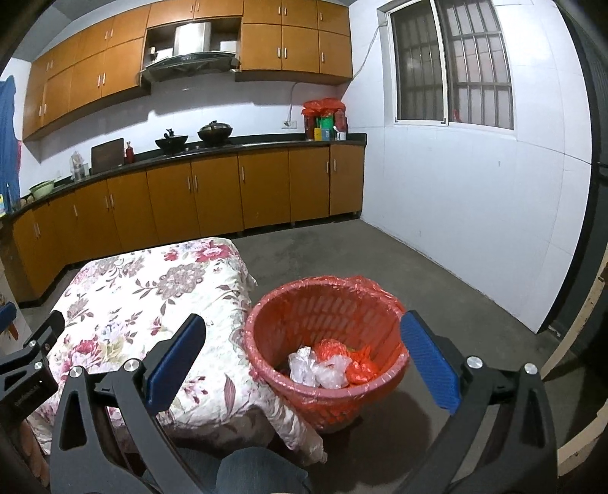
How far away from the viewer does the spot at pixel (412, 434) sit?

0.51 m

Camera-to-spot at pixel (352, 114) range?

2.09 m

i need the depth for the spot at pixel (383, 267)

1.50 m

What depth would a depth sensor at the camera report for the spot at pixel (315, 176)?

2.00 m

